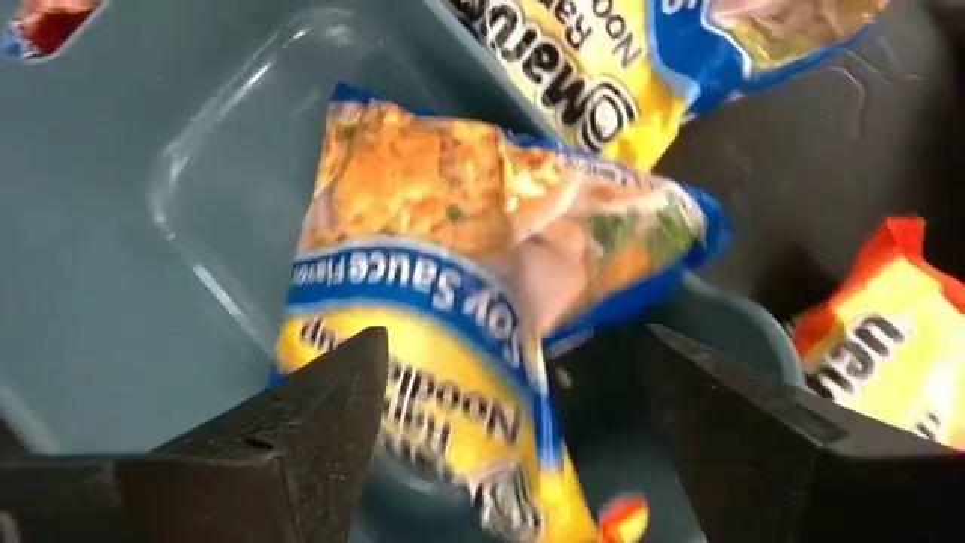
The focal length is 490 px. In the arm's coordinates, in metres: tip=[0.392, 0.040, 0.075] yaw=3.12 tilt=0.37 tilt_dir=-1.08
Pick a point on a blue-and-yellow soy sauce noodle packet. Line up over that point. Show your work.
Blue-and-yellow soy sauce noodle packet: at (483, 287)
Where the gripper would land: (526, 353)
Offset right in the image ≈ -0.010 m
Offset up in the image ≈ 0.015 m
Image right, in the arm's axes = (cos(yaw), sin(yaw)) = (cos(3.12), sin(3.12)) = (-1.000, 0.022)
Image up, in the arm's axes = (-sin(yaw), cos(yaw)) = (-0.022, -1.000)
Move = offset right · image right + offset up · image up = -0.010 · (-1.000, 0.022) + 0.015 · (-0.022, -1.000) = (0.010, -0.015) m
Goal = tip + move = (0.392, 0.040) + (0.010, -0.015) = (0.402, 0.025) m
Distance to move = √(0.010² + (-0.015)²) = 0.018 m
Already lined up (within 0.02 m)? 0.018 < 0.02, so yes
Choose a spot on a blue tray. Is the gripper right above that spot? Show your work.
Blue tray: at (183, 227)
Where the gripper would land: (526, 353)
Offset right in the image ≈ -0.137 m
Offset up in the image ≈ 0.031 m
Image right, in the arm's axes = (cos(yaw), sin(yaw)) = (cos(3.12), sin(3.12)) = (-1.000, 0.022)
Image up, in the arm's axes = (-sin(yaw), cos(yaw)) = (-0.022, -1.000)
Move = offset right · image right + offset up · image up = -0.137 · (-1.000, 0.022) + 0.031 · (-0.022, -1.000) = (0.136, -0.034) m
Goal = tip + move = (0.392, 0.040) + (0.136, -0.034) = (0.528, 0.006) m
Distance to move = √(0.136² + (-0.034)²) = 0.140 m
Lined up (within 0.02 m)? 0.140 ≥ 0.02, so no
